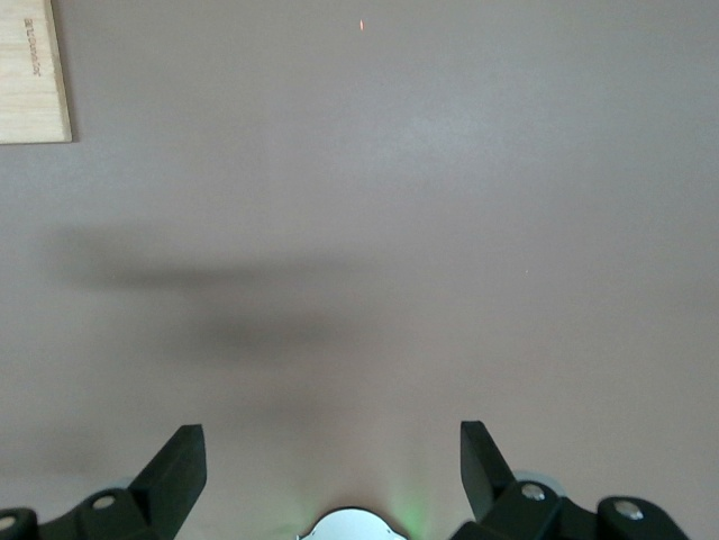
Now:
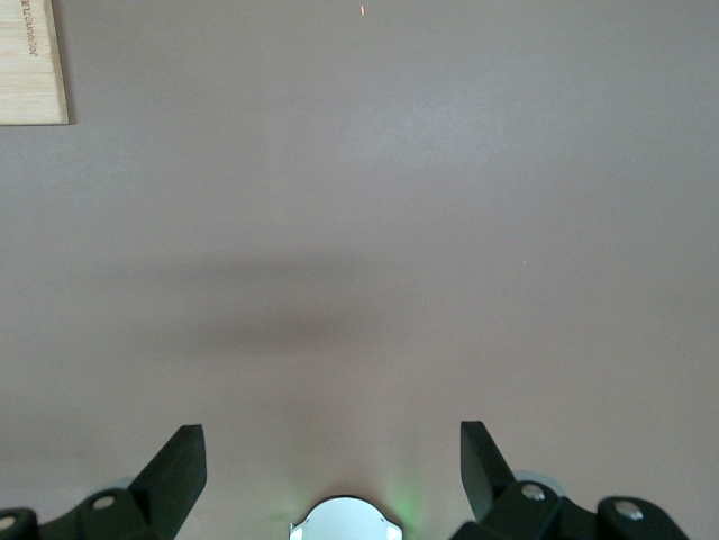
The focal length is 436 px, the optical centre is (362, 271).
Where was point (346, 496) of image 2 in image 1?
[352, 508]
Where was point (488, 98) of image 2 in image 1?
[487, 110]
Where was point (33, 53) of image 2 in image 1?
[36, 73]
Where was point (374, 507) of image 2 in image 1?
[380, 519]
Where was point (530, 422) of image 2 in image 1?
[535, 431]
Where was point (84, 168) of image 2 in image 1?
[88, 184]
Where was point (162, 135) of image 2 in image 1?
[164, 151]
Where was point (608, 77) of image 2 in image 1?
[606, 87]
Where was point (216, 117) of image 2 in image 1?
[217, 133]
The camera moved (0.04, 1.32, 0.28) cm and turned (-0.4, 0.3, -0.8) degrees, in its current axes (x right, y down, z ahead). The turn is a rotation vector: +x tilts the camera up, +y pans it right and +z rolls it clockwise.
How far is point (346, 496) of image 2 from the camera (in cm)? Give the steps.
Same point in image 1: (352, 508)
Lens distortion: small
Corrected for the turn = (352, 508) rotated by (0.4, -0.3, 0.8) degrees = (346, 504)
Disparity in y = 504 - 496 = 8 px, too small to triangulate
Estimated depth ≈ 72.7 cm
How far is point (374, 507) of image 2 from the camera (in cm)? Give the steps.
Same point in image 1: (380, 519)
Lens distortion: small
Corrected for the turn = (380, 519) rotated by (0.4, -0.3, 0.8) degrees = (374, 515)
Disparity in y = 515 - 507 = 8 px, too small to triangulate
Estimated depth ≈ 73.3 cm
